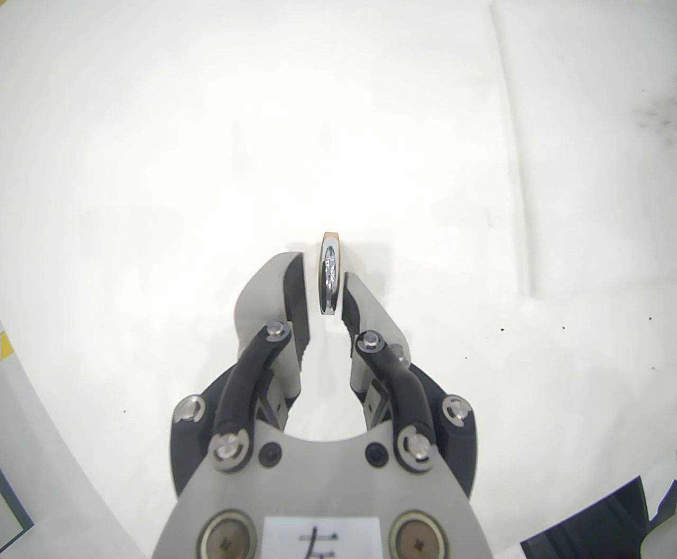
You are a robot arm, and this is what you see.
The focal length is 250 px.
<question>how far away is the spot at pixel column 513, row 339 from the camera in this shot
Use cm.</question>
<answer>The spot at pixel column 513, row 339 sits about 17.2 cm away.</answer>
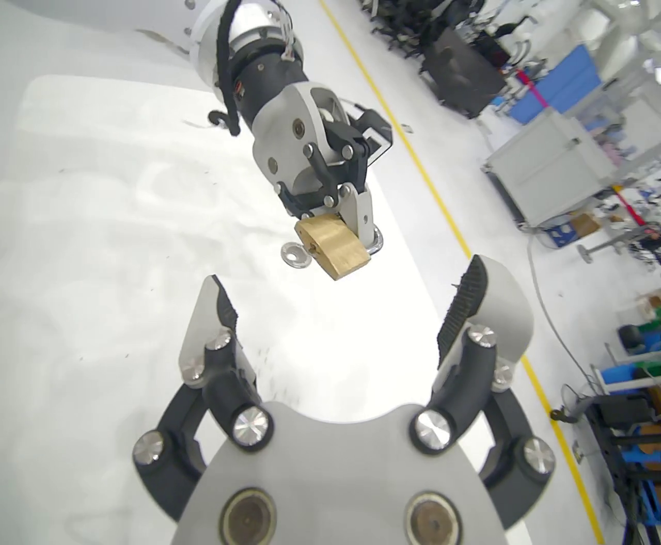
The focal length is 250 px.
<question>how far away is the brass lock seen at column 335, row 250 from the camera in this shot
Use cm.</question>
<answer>The brass lock seen at column 335, row 250 sits about 15.8 cm away.</answer>
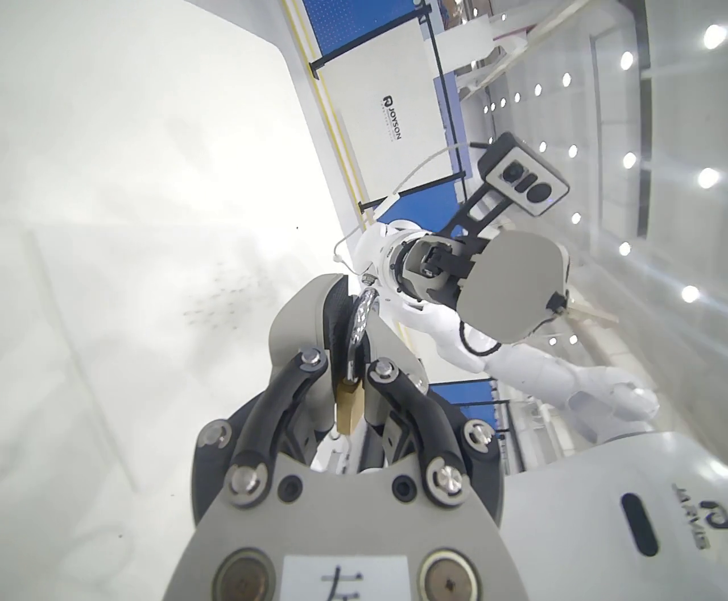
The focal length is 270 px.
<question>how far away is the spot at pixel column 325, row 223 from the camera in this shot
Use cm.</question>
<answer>The spot at pixel column 325, row 223 sits about 61.9 cm away.</answer>
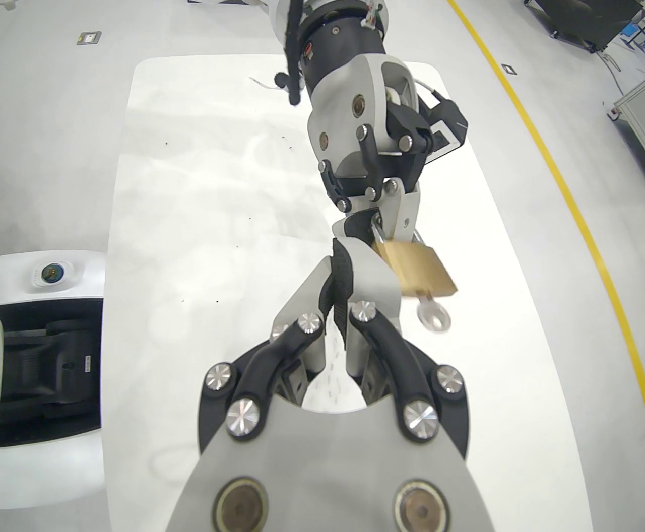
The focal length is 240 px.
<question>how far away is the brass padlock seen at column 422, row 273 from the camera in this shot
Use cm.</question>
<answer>The brass padlock seen at column 422, row 273 sits about 13.7 cm away.</answer>
